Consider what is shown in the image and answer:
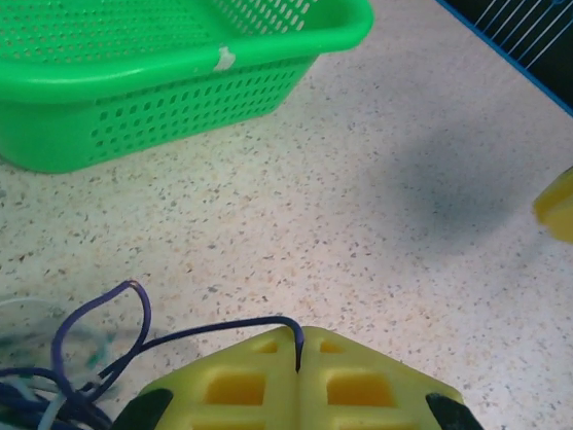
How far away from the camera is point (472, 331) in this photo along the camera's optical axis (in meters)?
0.263

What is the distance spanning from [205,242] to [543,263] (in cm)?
28.1

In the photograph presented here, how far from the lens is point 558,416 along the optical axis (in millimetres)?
247

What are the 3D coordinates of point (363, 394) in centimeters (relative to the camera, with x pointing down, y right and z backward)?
(3.2, 1.4, -7.3)

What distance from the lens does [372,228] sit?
0.931ft

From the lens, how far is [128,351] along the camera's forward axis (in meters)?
0.185

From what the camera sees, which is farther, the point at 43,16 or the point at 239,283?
the point at 43,16

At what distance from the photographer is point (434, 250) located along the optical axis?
0.963ft

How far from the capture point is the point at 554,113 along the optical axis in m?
0.528

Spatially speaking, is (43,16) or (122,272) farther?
(43,16)

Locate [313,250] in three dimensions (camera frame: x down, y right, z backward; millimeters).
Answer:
(22, 17, -254)

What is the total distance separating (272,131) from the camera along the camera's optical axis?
0.998 feet

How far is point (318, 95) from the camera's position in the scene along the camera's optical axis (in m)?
0.354

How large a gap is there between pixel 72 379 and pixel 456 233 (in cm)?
27.1

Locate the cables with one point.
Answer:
(27,388)

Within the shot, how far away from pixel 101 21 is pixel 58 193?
16.2 centimetres

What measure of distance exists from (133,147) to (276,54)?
9.7cm

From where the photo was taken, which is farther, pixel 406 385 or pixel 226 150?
pixel 226 150
